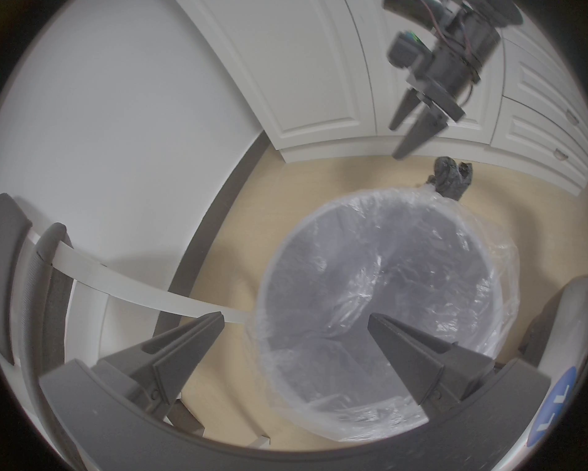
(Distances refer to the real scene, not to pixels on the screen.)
Distance of point 216,111 relative to point 428,183? Reply in plain English. -> Roughly 83.4 cm.
How much farther than point 399,148 is point 428,183 from the camera? Reply in plain English. -> Roughly 16.3 cm.
I need to know which of point 290,317 and point 367,166 is farther from the camera. Reply in plain English. -> Farther: point 367,166
Who is nearer to the camera, point 312,113 or point 195,250? Reply in plain English. -> That's point 312,113.
What's the z-distance of point 216,111 from the camera? Reply in plain English. -> 55.2 cm, roughly.
How far off is point 367,166 from point 399,148? Reply in plain English. -> Just about 41.7 cm.
Taking depth into account, what's the distance between point 312,113 and point 290,317? Reply in plain English. -> Looks like 56.7 cm.
